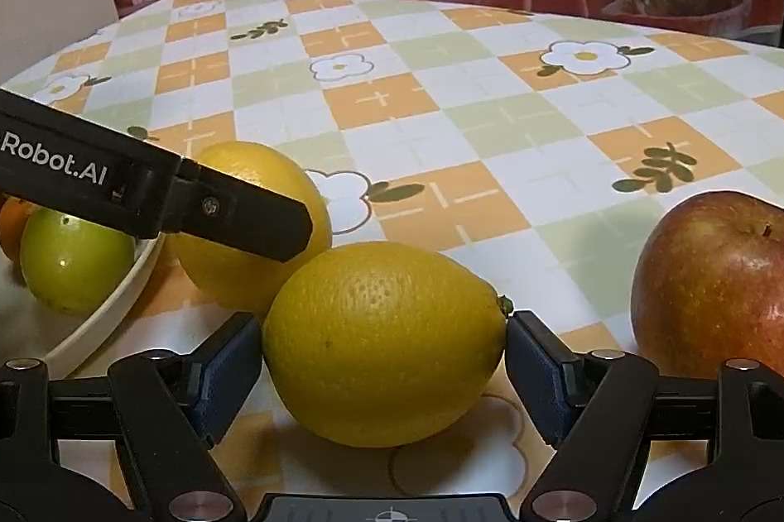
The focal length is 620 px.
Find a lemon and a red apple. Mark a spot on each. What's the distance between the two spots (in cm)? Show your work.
Lemon: pixel (382, 340), depth: about 12.3 cm
Red apple: pixel (736, 276), depth: about 12.7 cm
Offset across the image: about 8.4 cm
Depth offset = 12.7 - 12.3 = 0.4 cm
Total distance = sqrt(offset across the image^2 + depth offset^2) = sqrt(8.4^2 + 0.4^2) = 8.4 cm
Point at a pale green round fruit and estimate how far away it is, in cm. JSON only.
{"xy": [74, 261], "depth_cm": 19.8}
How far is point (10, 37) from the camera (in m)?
1.089
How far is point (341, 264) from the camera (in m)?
0.135
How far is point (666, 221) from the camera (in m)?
0.157
